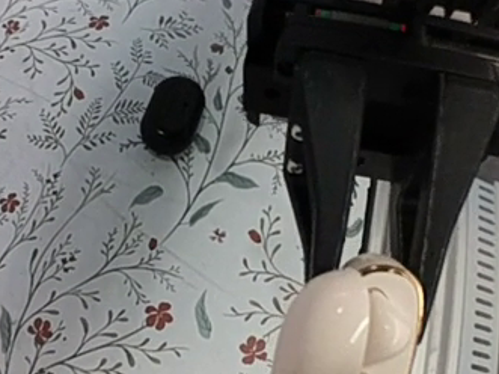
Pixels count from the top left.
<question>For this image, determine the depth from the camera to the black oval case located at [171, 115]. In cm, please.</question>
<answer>Approx. 35.9 centimeters.</answer>
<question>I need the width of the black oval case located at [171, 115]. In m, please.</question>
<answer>Approx. 0.039 meters.</answer>
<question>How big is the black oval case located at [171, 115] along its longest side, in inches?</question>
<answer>Approx. 2.4 inches.</answer>
